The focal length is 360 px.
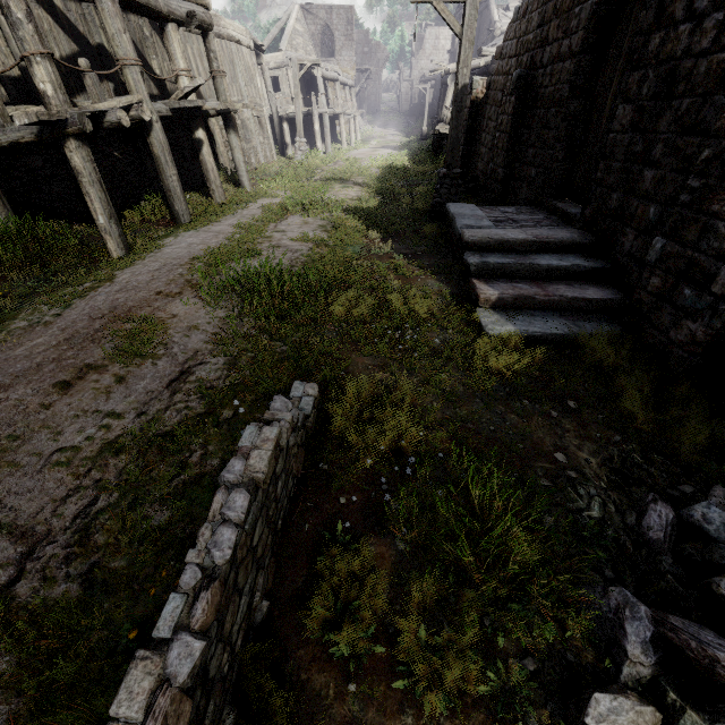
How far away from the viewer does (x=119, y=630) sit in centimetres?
239

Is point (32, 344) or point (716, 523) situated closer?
point (716, 523)

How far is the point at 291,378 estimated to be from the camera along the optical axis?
461 cm

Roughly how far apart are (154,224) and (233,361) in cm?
757

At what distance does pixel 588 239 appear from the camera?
6.55m

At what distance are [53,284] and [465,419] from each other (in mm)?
7531

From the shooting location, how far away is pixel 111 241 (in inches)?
303

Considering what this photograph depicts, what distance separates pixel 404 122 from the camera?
53281 millimetres

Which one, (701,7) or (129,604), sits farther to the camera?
(701,7)

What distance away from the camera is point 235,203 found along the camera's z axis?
1097 cm

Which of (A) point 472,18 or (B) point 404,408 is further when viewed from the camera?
(A) point 472,18

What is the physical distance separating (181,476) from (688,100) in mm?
7512

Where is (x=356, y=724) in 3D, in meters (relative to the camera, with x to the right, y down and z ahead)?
(-0.04, 2.14, 2.14)

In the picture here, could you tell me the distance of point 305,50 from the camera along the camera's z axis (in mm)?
27922

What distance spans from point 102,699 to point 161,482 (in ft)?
4.95

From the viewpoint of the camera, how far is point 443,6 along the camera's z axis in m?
8.05

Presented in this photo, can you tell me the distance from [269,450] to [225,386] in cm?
197

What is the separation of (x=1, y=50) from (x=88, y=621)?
39.5 ft

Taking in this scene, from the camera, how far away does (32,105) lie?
26.9 feet

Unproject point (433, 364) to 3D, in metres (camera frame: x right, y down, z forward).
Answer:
(0.91, 0.02, 4.68)

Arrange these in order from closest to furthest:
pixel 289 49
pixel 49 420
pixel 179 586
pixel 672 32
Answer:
1. pixel 179 586
2. pixel 49 420
3. pixel 672 32
4. pixel 289 49

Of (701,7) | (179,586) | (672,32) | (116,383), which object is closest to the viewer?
(179,586)

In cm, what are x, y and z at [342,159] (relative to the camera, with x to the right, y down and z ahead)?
(-114, -1169, 2084)
